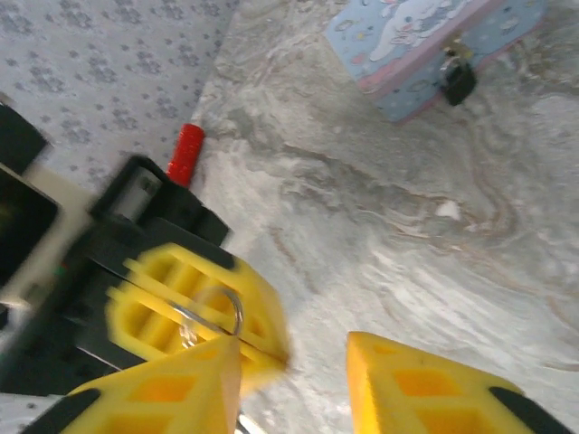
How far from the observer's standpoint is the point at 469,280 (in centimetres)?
30.7

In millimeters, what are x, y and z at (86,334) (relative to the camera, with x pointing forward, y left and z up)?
(119, 70, -40)

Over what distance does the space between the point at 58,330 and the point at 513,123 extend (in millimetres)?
369

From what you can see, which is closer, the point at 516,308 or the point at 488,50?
the point at 516,308

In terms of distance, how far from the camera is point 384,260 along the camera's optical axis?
0.361m

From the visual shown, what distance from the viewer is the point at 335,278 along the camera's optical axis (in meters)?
0.391

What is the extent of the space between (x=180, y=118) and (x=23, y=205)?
670 millimetres

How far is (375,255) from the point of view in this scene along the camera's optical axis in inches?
14.50

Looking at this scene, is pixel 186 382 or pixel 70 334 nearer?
pixel 186 382

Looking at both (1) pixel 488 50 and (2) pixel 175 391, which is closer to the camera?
(2) pixel 175 391

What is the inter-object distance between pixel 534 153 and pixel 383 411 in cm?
32.2

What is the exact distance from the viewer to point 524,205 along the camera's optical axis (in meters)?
0.297

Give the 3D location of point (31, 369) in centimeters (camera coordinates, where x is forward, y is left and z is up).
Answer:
(12.5, 9.3, -5.4)

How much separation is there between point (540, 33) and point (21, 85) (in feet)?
2.228

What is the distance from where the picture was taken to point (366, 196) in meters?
0.395

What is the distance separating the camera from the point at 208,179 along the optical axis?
1.953 feet

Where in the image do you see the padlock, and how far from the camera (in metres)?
(456, 79), 0.337 metres

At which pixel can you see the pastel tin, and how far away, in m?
[424,41], 0.315 m

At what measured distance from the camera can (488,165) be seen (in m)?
0.323
